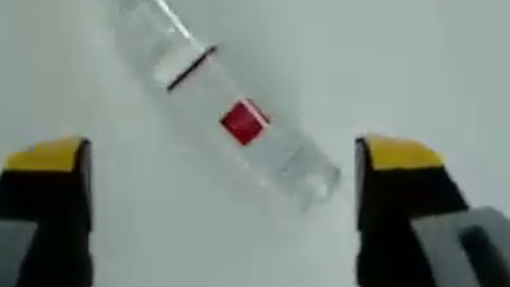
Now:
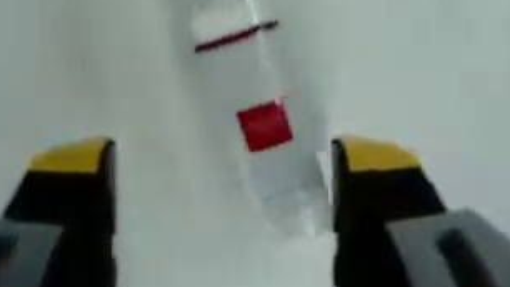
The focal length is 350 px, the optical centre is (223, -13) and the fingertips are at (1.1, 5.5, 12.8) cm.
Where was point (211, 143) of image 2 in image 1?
[198, 156]
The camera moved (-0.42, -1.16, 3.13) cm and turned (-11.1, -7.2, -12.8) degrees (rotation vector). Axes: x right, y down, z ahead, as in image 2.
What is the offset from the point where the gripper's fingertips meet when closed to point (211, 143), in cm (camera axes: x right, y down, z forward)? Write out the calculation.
In image 1: (198, 156)
Lens distortion: too large to triangulate
Depth ≈ 12.8 cm
Right of the camera ≈ -0.5 cm
Down from the camera ≈ 6.1 cm
Offset = (right, down, depth) − fingertips = (-0.5, 6.1, 12.8) − (1.1, 5.5, 12.8) = (-1.6, 0.6, 0.0) cm
Between the fingers? yes
